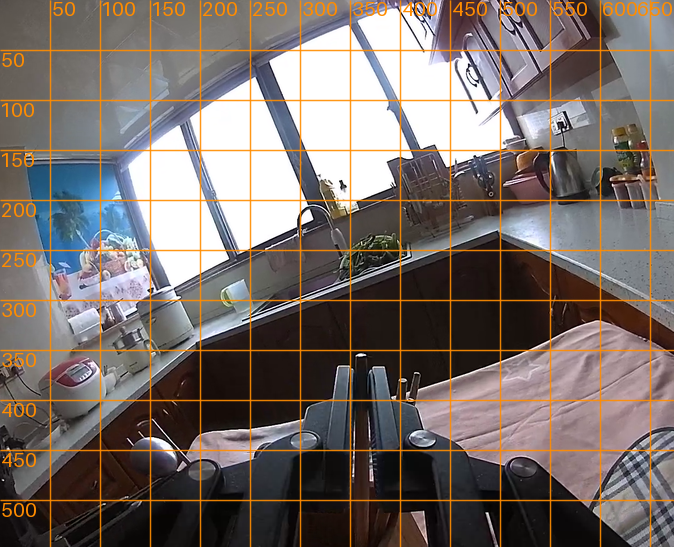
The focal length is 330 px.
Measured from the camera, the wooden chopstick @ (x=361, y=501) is 0.10 m away.
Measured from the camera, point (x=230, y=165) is 2.05 m away.
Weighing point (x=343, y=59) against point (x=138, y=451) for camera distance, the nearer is point (x=138, y=451).
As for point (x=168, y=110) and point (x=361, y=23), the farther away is point (x=168, y=110).
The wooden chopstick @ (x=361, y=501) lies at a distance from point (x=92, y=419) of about 1.26 m.
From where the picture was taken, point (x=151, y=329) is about 1.50 m away.
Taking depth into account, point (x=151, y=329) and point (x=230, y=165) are 1.16 m apart.
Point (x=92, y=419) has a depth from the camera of 0.86 m.
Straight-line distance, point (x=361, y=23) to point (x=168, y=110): 1.44 m.
